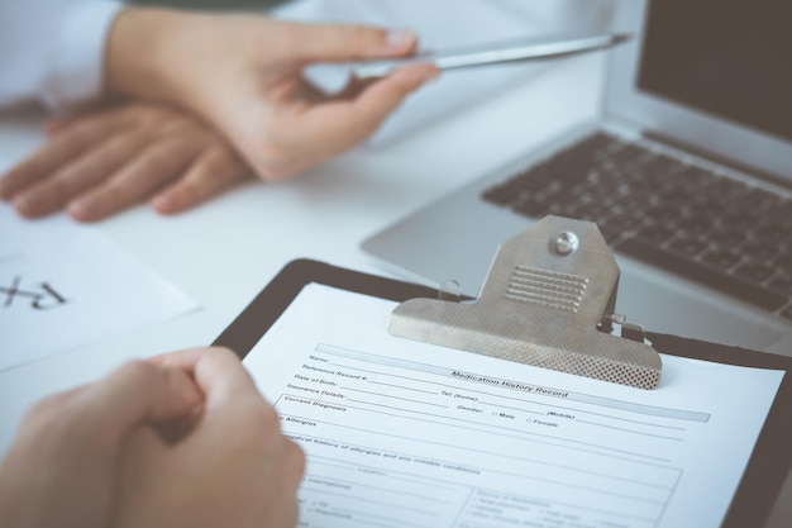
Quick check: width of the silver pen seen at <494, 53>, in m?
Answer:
0.009 meters
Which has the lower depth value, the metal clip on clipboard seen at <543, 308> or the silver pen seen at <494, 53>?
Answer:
The metal clip on clipboard
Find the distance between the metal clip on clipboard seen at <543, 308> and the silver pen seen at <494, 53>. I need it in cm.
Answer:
19.1 centimeters
